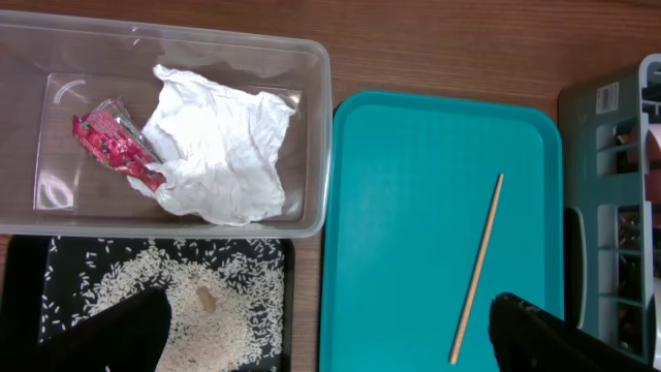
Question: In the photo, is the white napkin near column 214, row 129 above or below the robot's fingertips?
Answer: The white napkin near column 214, row 129 appears above the robot's fingertips in the photo.

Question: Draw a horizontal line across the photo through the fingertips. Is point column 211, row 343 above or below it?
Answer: In the photo, point column 211, row 343 is below the fingertips.

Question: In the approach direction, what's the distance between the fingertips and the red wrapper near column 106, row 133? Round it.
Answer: About 10 inches along the axis.

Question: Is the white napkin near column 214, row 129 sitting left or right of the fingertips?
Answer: Left!

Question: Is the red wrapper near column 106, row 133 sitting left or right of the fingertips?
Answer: Left, judging by the image.

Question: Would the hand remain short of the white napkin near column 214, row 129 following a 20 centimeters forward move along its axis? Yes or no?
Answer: yes

